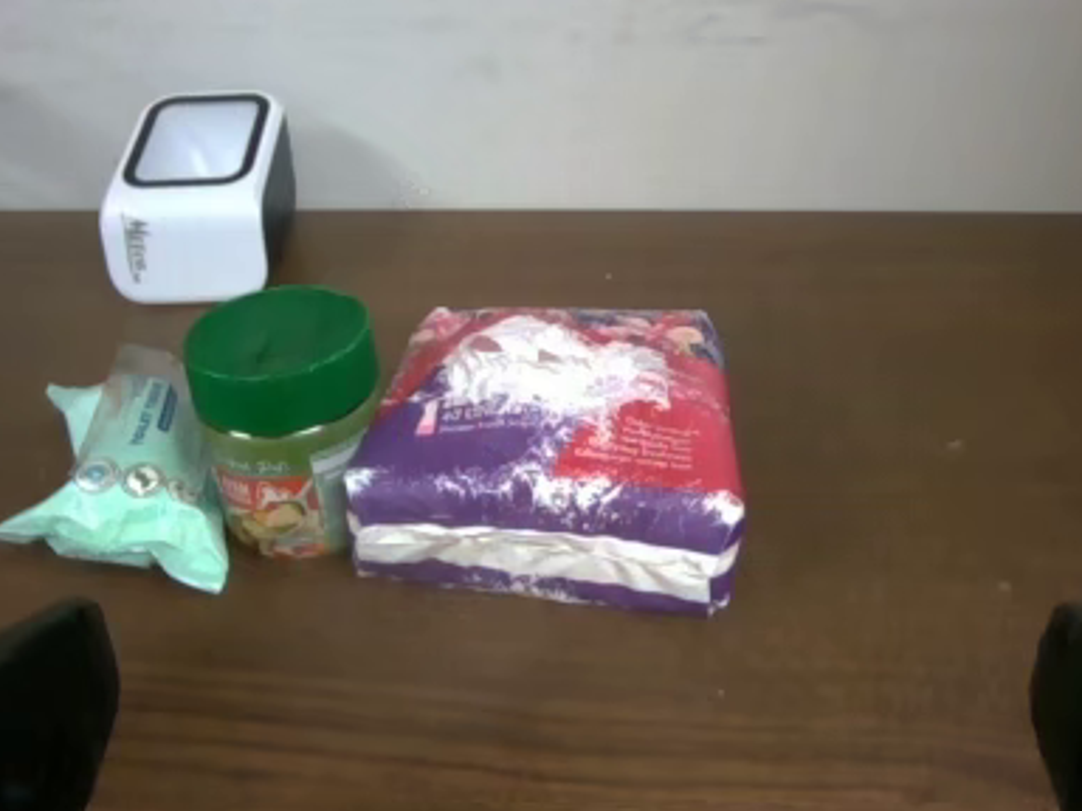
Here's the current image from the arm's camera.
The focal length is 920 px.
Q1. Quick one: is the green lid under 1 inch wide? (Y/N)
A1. N

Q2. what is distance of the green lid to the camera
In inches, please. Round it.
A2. 12 inches

